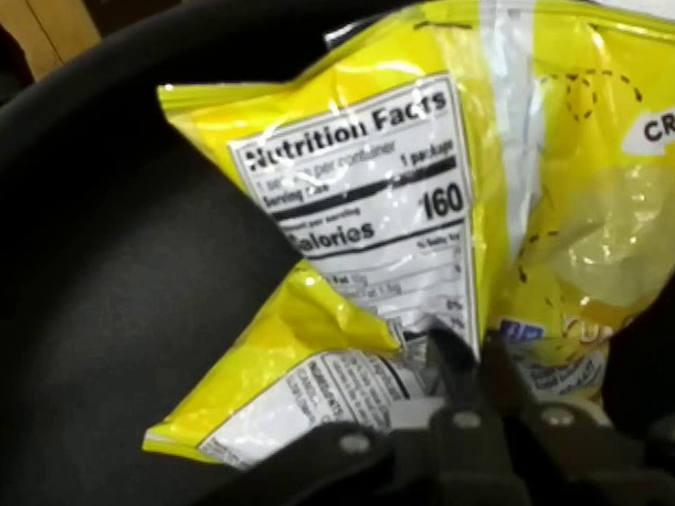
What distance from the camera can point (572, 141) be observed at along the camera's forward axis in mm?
151

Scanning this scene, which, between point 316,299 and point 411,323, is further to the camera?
point 316,299

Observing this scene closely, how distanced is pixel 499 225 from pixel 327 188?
3.3cm

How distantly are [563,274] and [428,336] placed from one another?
29mm

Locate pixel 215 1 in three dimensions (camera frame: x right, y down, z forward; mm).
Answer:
(-28, -58, 189)

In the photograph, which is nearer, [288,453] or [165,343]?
[288,453]

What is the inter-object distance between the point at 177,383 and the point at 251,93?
11.3 centimetres

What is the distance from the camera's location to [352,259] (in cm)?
15.6

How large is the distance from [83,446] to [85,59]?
0.11m

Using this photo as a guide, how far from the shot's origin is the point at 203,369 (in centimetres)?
23.5

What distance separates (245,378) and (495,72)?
88 mm

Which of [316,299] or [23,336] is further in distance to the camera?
[23,336]

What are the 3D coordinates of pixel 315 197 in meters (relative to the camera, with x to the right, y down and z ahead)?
(-0.004, -0.010, 0.152)

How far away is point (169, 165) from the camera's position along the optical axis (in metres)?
0.23

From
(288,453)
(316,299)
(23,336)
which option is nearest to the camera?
(288,453)

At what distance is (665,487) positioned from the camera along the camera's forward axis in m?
0.10

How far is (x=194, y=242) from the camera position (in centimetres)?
23.2

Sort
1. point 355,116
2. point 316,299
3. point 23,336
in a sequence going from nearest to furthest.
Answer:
point 355,116
point 316,299
point 23,336

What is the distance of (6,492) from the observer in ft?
0.74

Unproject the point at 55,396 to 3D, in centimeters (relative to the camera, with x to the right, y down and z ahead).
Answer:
(-8.1, 4.1, 22.7)

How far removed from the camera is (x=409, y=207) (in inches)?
5.91

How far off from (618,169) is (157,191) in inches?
4.99

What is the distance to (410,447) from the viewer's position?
4.93 inches
